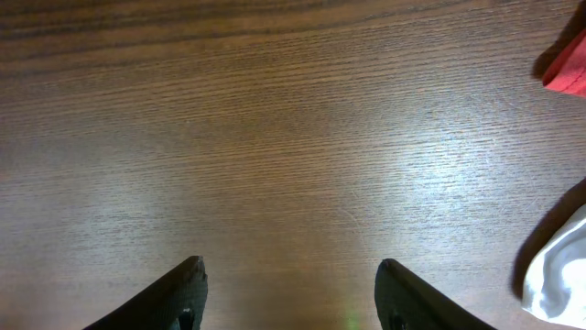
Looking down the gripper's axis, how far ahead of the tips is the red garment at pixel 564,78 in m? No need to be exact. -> About 0.09 metres.
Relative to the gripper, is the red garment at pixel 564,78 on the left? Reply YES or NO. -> NO.
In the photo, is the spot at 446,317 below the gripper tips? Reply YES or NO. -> YES.
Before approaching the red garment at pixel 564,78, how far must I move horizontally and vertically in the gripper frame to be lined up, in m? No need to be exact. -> Right 0.14 metres and up 0.05 metres.
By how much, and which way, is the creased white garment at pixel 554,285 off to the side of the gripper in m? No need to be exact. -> Right 0.20 metres.
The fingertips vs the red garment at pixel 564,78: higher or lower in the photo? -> Lower.
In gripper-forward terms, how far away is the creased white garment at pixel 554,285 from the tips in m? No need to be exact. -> About 0.09 metres.
